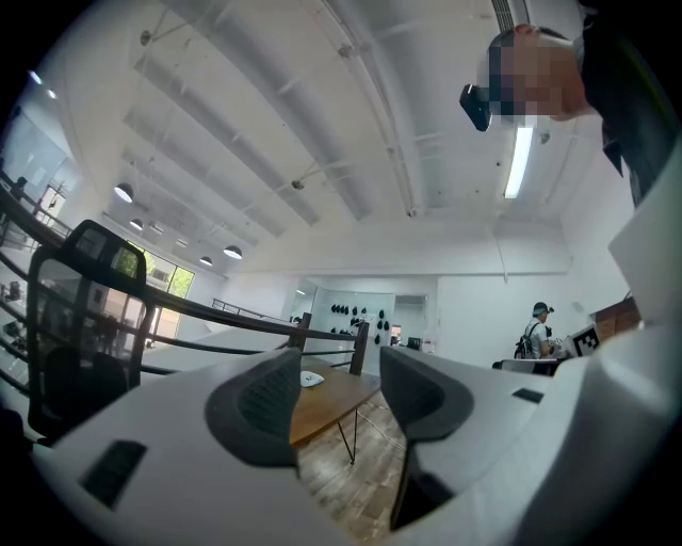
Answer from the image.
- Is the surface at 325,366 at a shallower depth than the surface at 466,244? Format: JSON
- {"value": true}
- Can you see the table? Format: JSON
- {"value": true}
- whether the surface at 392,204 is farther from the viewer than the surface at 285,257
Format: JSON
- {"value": false}
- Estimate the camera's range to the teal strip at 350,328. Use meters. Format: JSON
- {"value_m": null}
